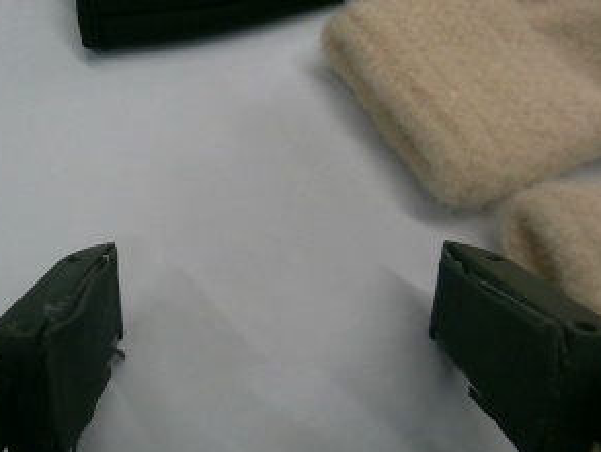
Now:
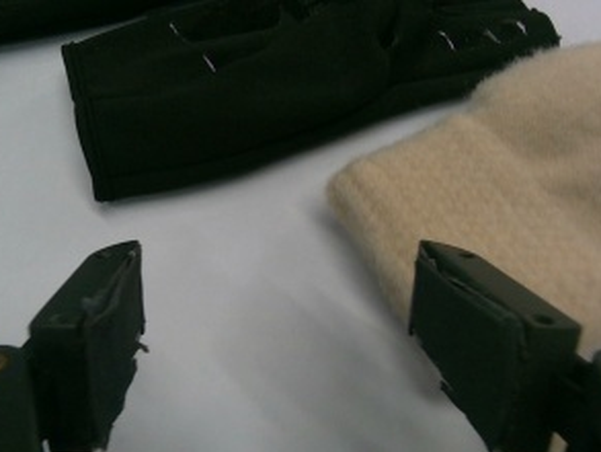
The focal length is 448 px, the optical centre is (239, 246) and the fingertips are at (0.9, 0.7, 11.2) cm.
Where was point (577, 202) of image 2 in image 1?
[564, 40]
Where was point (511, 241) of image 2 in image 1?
[505, 69]
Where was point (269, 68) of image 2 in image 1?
out of view
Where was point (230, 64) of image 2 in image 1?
out of view
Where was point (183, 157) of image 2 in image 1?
[179, 4]
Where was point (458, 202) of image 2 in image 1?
[453, 35]
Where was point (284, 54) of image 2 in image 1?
out of view
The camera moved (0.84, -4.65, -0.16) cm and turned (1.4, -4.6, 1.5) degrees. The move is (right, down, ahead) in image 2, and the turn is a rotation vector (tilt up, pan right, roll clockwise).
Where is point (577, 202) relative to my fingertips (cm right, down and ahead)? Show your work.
Match in image 1: (564, 40)
Lens distortion: small
With the camera's turn undone = (564, 40) rotated by (-1.4, 4.6, -1.5) degrees = (612, 31)
Disparity in y = 31 - 202 = -171 px
Pixels from centre = 31 - 246 = -215 px
Depth = (focal length * move down - pixels from centre * move ahead) / disparity = (448 * (-4.65) - (-215) * (-0.16)) / (-171) = (-2083.2 - 34.4) / (-171) = -2117.6 / (-171) = 12.4 cm
Right of the camera = (x - centre x) * depth / focal length = (577 - 239) * 12.4 / 448 = 9.4 cm
Down from the camera = (y - centre y) * depth / focal length = (202 - 246) * 12.4 / 448 = -1.2 cm
From the fingertips = (right, down, depth) - fingertips = (9.4, -1.2, 12.4) - (0.9, 0.7, 11.2) = (8.5, -1.9, 1.2) cm
Between the fingers? no
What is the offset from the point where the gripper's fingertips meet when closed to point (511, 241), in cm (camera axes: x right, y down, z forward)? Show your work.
Match in image 1: (505, 69)
Lens distortion: small
With the camera's turn undone = (505, 69) rotated by (-1.4, 4.6, -1.5) degrees = (548, 65)
Disparity in y = 65 - 241 = -176 px
Pixels from centre = 65 - 246 = -181 px
Depth = (focal length * move down - pixels from centre * move ahead) / disparity = (448 * (-4.65) - (-181) * (-0.16)) / (-176) = (-2083.2 - 28.96) / (-176) = -2112.16 / (-176) = 12.0 cm
Right of the camera = (x - centre x) * depth / focal length = (511 - 239) * 12.0 / 448 = 7.3 cm
Down from the camera = (y - centre y) * depth / focal length = (241 - 246) * 12.0 / 448 = -0.1 cm
From the fingertips = (right, down, depth) - fingertips = (7.3, -0.1, 12.0) - (0.9, 0.7, 11.2) = (6.4, -0.8, 0.8) cm
Between the fingers? no
